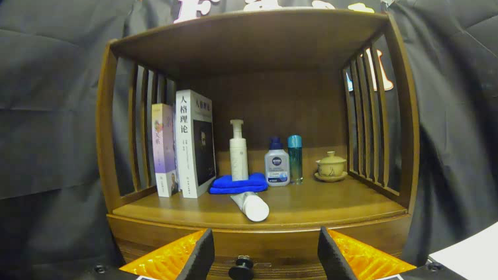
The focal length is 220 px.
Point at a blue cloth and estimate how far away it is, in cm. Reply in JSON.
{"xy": [224, 186], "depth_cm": 48.5}
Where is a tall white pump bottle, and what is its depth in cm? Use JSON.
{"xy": [239, 165], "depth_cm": 54.4}
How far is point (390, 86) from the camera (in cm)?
104.2
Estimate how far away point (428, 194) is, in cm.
83.9
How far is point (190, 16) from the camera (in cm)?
101.3
